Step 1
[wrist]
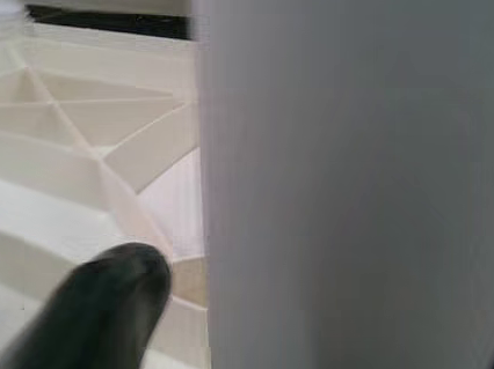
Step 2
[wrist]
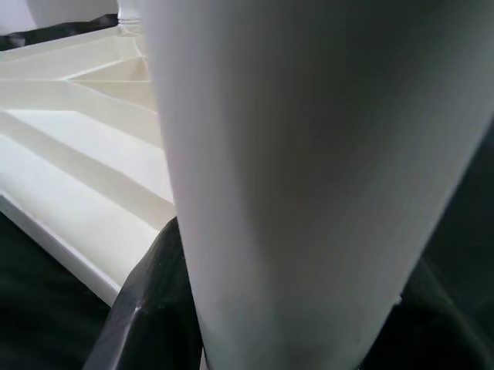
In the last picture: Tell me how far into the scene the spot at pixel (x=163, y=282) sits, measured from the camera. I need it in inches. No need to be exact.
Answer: It's 2 inches away.
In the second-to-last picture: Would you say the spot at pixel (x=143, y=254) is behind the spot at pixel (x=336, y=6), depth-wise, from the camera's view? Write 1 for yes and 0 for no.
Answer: 1
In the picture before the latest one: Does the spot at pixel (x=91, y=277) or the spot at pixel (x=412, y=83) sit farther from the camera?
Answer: The spot at pixel (x=91, y=277), by depth.
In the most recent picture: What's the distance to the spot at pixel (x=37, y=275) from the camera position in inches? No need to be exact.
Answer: Roughly 7 inches.
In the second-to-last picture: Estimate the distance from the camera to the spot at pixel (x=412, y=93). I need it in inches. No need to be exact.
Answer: Looks like 2 inches.
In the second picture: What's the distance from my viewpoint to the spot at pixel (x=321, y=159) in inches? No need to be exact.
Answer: The depth is 2 inches.
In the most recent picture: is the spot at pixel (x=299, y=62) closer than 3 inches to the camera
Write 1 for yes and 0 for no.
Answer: 1
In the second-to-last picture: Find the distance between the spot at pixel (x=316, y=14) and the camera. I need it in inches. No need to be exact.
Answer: Roughly 2 inches.
